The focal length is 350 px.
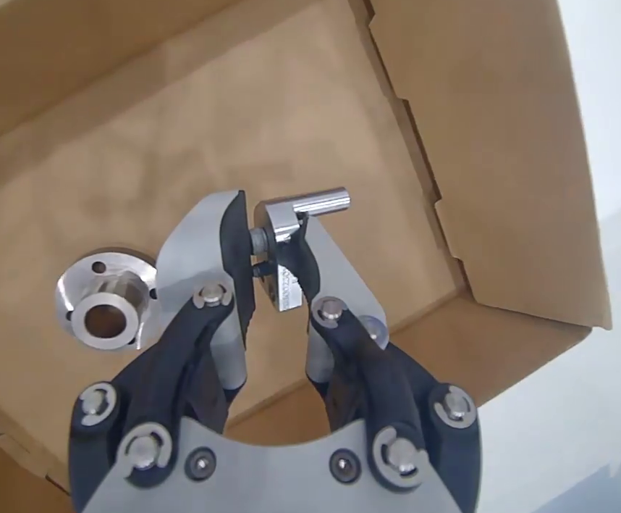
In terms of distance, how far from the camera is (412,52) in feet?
0.506

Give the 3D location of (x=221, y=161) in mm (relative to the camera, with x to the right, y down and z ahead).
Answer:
(-42, -46, 159)

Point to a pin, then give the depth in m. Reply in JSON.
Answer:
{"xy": [280, 222], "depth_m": 0.126}

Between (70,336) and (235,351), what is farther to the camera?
(70,336)

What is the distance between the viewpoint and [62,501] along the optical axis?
0.198 meters

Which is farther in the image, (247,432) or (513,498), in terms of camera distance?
(513,498)

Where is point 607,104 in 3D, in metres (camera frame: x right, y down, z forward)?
(0.178, -0.090, 0.215)

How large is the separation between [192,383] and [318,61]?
146 mm

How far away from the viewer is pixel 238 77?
0.484 ft

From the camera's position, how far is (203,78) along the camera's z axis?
0.470 ft

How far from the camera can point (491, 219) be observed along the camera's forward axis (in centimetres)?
18.7

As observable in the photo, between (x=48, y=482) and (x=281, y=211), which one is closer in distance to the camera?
(x=281, y=211)

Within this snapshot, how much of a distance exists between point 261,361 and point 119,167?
0.438 feet

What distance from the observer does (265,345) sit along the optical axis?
20.5cm

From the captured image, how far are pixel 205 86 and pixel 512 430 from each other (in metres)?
0.344

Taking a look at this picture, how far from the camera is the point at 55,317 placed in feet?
0.539

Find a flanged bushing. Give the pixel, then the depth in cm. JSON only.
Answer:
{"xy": [106, 311], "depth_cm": 15.9}

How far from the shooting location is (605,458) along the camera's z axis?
0.375 m

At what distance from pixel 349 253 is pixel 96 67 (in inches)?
5.95
